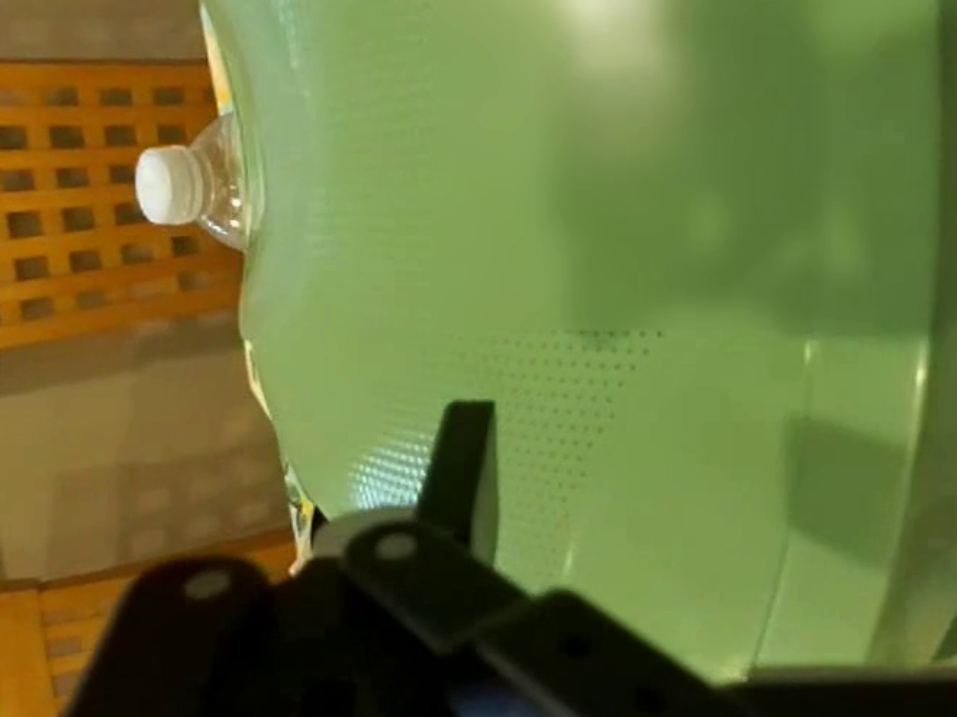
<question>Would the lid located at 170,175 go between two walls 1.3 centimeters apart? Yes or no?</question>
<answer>No</answer>
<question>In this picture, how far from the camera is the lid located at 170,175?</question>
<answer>Maybe 15.2 inches.</answer>
